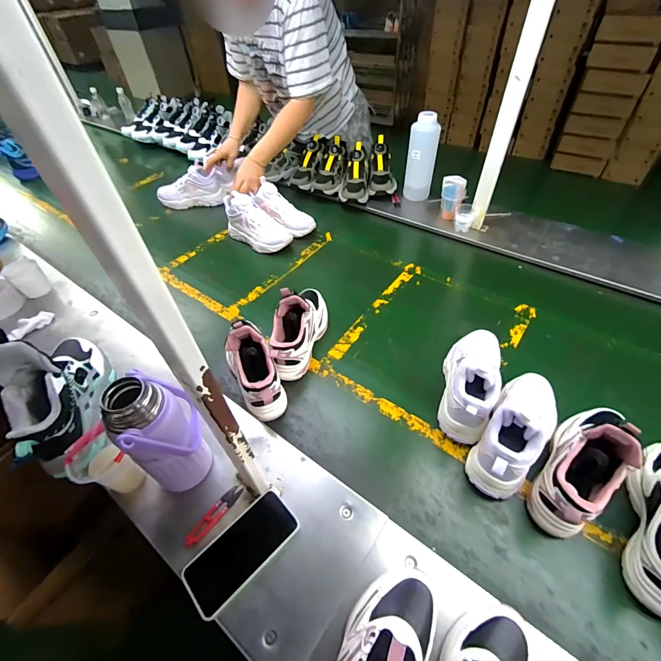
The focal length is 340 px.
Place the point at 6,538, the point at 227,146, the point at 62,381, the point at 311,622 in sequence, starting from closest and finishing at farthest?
the point at 311,622 < the point at 62,381 < the point at 6,538 < the point at 227,146

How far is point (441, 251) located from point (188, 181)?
98.7 centimetres

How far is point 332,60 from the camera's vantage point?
114.1cm

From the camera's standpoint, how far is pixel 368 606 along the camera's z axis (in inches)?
16.28

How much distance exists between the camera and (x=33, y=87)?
13.9 centimetres

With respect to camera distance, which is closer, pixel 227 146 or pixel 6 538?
pixel 6 538

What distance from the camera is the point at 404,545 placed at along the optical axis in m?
0.50

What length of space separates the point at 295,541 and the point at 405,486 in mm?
199

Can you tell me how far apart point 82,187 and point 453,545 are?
23.94 inches

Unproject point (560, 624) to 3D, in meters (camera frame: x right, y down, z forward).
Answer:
(0.304, 0.388, 0.447)

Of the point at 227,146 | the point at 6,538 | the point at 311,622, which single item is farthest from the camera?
the point at 227,146

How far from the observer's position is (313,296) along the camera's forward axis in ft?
2.77

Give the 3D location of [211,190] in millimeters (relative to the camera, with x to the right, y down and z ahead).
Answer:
(-460, -539, 1303)

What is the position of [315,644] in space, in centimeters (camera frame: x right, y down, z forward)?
(-2.0, 40.1, 43.3)

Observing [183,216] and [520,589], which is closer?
[520,589]

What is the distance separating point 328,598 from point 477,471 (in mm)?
294

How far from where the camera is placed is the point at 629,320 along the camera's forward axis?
0.81 m

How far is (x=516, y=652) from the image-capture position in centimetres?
37.9

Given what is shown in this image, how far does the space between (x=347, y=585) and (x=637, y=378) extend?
0.71 m

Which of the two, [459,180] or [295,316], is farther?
[459,180]

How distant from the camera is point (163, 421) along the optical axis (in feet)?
1.46

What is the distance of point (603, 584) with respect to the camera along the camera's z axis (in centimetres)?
48.8

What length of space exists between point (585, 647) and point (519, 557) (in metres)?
0.11
